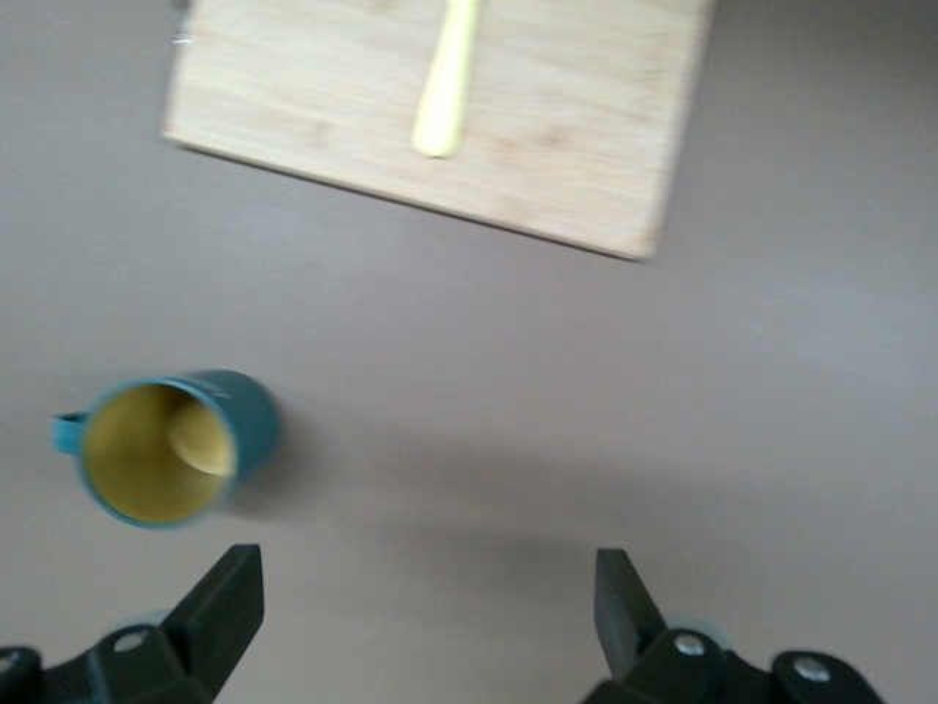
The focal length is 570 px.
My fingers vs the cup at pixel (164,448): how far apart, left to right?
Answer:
left: 19.2 centimetres
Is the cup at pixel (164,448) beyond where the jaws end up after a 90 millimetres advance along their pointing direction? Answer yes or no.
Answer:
yes
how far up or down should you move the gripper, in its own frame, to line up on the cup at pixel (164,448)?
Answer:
down: 2.7 centimetres
